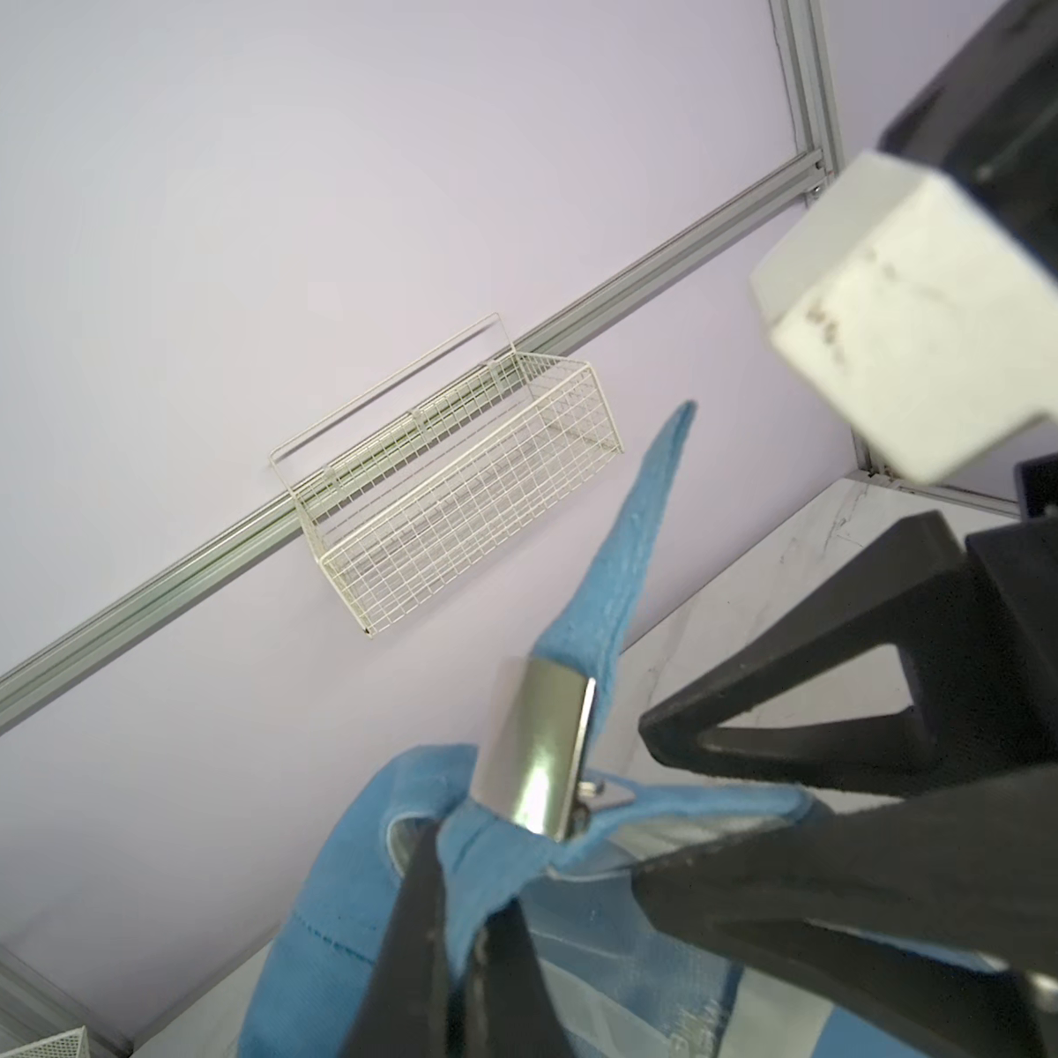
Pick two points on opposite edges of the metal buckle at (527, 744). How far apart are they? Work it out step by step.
Physical span ≈ 1.2 cm
Edge pixels: (493, 738), (584, 756)
Span in pixels = √((584 - 493)² + (756 - 738)²) = 93 px
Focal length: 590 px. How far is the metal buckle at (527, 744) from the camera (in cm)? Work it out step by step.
Depth = focal length · physical span / span in pixels = 590 · 1.2 / 93 = 7.6 cm
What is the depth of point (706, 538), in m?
0.798
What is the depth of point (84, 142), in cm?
44.9
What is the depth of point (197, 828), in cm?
64.1
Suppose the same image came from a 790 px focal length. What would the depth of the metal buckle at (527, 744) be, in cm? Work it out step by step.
Depth = focal length · physical span / span in pixels = 790 · 1.2 / 93 = 10.2 cm
